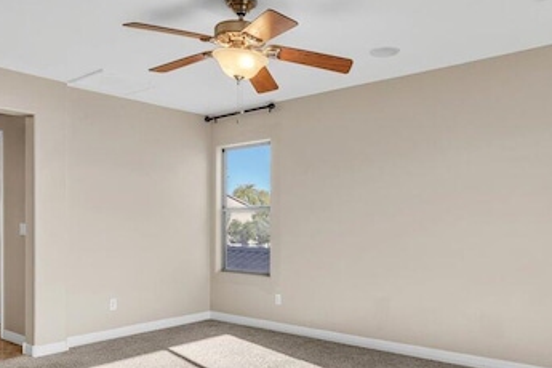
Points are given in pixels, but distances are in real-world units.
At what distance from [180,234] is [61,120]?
186 cm

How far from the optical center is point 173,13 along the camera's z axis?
3.44 meters

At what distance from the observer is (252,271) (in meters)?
6.13

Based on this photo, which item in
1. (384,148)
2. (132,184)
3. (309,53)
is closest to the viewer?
(309,53)

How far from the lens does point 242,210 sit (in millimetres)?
6340

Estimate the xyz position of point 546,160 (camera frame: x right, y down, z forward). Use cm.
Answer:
(212, -18, 381)

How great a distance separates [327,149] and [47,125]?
2751 mm

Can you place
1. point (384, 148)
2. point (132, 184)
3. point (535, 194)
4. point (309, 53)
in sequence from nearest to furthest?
point (309, 53) < point (535, 194) < point (384, 148) < point (132, 184)

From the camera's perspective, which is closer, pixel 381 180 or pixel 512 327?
pixel 512 327

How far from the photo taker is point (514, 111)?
4.01 meters

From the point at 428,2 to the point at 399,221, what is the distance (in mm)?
2150

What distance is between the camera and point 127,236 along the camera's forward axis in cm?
566

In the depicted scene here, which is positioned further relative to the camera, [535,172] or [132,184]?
[132,184]

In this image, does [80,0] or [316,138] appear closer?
[80,0]

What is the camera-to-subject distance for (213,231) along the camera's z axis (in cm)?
648

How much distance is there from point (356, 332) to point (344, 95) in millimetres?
2432

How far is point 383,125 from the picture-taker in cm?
488

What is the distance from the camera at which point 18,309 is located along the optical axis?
5326 millimetres

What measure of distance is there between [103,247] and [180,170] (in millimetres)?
1321

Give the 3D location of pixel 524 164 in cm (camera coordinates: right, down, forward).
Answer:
(200, -16, 393)

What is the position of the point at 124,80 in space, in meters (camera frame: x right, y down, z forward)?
(-1.46, -0.99, 5.06)

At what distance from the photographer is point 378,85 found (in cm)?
495

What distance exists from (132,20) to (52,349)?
3.18 meters
